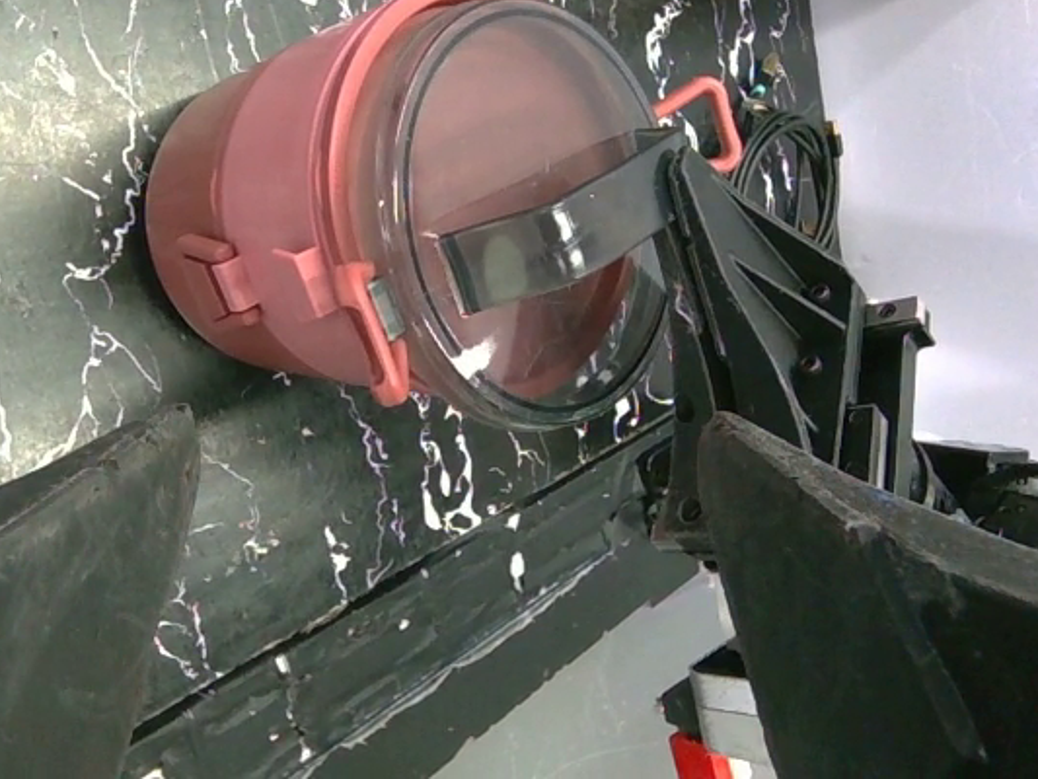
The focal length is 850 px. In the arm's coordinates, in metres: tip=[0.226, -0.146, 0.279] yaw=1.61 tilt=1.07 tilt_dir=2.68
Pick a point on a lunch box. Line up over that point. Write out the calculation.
Lunch box: at (250, 215)
Spot straight below the gripper: (29, 358)
Offset right in the image ≈ 0.036 m
Offset up in the image ≈ 0.051 m
Image right, in the arm's axes = (cos(yaw), sin(yaw)) = (cos(1.61), sin(1.61)) = (-0.039, 0.999)
Image up, in the arm's axes = (-sin(yaw), cos(yaw)) = (-0.999, -0.039)
Move = offset right × image right + offset up × image up = 0.036 × (-0.039, 0.999) + 0.051 × (-0.999, -0.039) = (-0.052, 0.034) m
Target = tip + move = (0.226, -0.146) + (-0.052, 0.034) = (0.174, -0.112) m
Length of the move = √((-0.052)² + 0.034²) = 0.062 m
Already lined up (within 0.02 m)? 0.062 ≥ 0.02, so no
